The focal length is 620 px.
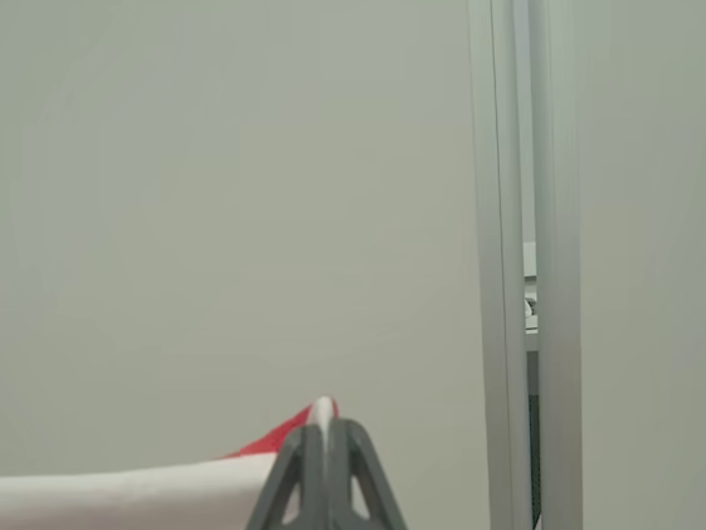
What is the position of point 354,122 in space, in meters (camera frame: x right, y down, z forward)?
(-0.001, -0.126, 0.599)

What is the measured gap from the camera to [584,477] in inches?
20.09

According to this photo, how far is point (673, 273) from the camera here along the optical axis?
1.629 feet

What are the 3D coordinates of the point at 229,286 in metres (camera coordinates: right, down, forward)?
(-0.128, 0.022, 0.636)

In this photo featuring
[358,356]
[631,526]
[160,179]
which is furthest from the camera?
[160,179]

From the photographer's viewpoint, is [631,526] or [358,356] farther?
[358,356]

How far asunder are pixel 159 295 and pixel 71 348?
0.139 metres

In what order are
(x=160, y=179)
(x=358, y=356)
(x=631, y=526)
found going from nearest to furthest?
1. (x=631, y=526)
2. (x=358, y=356)
3. (x=160, y=179)

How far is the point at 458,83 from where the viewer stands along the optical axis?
568mm

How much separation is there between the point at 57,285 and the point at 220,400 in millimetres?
252

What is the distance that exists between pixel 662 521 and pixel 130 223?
0.589m

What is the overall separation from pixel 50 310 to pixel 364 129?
1.377 ft

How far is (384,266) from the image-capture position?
580 millimetres

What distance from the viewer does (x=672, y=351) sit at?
493 mm

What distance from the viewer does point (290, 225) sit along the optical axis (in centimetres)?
61.7

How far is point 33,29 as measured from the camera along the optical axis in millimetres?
740

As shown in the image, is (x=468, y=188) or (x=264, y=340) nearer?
(x=468, y=188)

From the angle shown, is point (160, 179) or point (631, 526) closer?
point (631, 526)

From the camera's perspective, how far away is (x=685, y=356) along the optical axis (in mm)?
489

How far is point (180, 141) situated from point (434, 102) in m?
0.265

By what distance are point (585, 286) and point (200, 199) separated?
1.249 feet

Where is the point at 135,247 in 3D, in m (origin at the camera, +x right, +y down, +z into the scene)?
(-0.239, -0.019, 0.679)

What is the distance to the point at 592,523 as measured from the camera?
1.654ft
